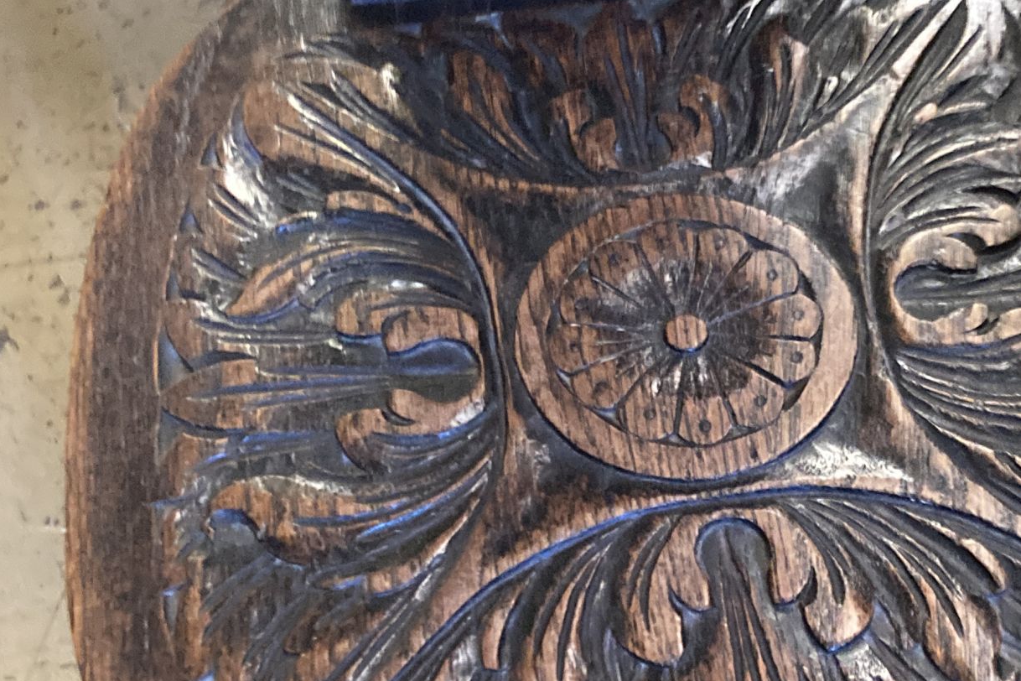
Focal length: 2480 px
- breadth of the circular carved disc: 8.2cm.
